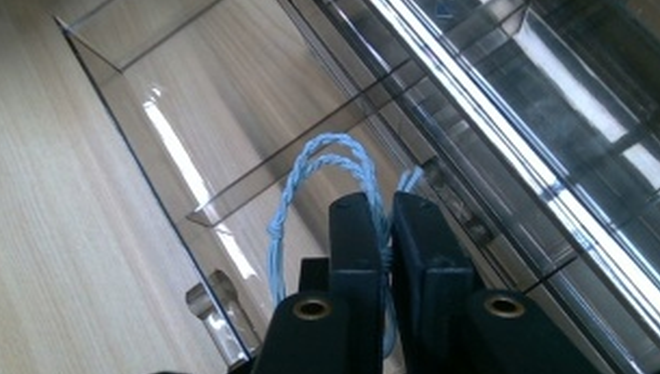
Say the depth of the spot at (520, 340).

Maybe 6.1 centimetres.

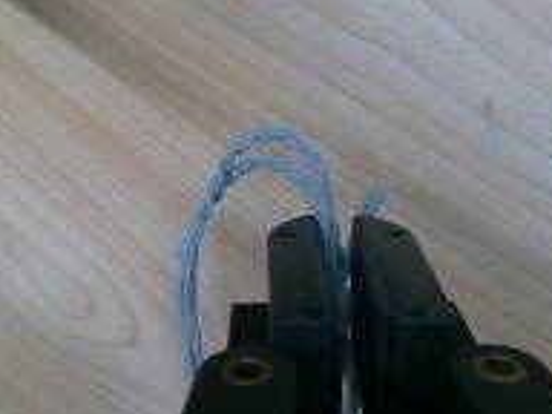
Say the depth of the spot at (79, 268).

Maybe 16.6 centimetres.

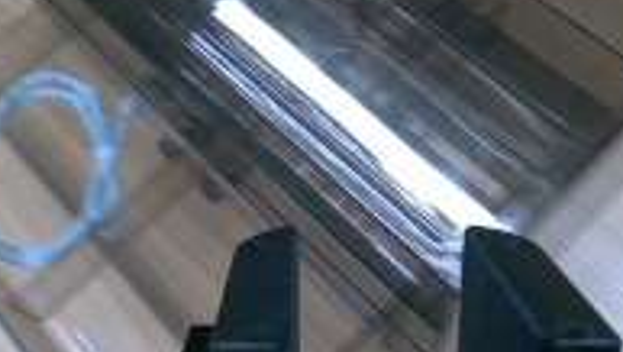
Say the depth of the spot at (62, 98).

Maybe 31.1 centimetres.

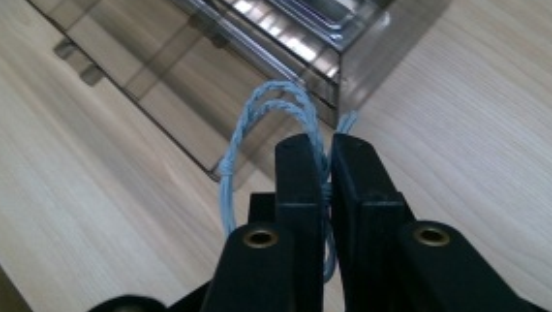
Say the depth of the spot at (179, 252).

Maybe 28.0 centimetres.

